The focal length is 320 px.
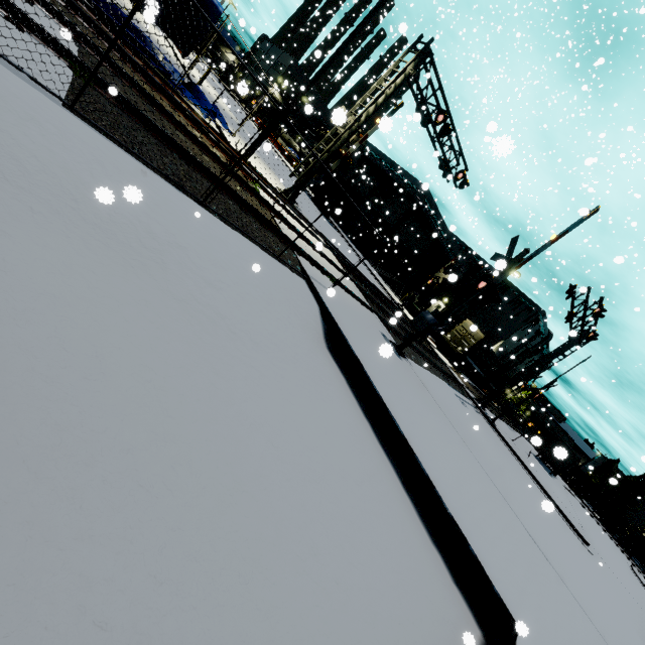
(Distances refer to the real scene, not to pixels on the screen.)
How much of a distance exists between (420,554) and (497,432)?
21.6m

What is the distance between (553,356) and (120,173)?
2719cm

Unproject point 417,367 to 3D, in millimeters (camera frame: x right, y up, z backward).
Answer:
(4254, -2003, -14406)

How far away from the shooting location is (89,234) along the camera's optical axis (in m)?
3.49

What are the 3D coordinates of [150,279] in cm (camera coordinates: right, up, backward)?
(-200, 50, -376)

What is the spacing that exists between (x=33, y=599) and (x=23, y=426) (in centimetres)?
86

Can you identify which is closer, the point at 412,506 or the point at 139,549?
the point at 139,549

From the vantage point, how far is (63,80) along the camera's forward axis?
4.44 metres

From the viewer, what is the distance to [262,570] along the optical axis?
239cm

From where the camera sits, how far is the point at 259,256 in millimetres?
6516

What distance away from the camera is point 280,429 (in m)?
3.75

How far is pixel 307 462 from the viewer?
12.3 ft

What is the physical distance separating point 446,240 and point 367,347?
43.2 m

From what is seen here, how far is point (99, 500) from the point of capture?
6.20ft

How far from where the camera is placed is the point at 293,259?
843 centimetres

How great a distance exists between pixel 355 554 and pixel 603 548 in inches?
1527

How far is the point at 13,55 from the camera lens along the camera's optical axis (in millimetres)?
3762

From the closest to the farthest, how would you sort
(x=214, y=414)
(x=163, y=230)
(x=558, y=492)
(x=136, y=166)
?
(x=214, y=414)
(x=163, y=230)
(x=136, y=166)
(x=558, y=492)

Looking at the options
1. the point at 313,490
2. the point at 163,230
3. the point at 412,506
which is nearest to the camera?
the point at 313,490

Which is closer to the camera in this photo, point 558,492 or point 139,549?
point 139,549

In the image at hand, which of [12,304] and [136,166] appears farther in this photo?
[136,166]

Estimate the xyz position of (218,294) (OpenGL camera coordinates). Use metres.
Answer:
(-1.46, 0.39, -4.52)

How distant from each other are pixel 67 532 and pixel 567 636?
749 cm
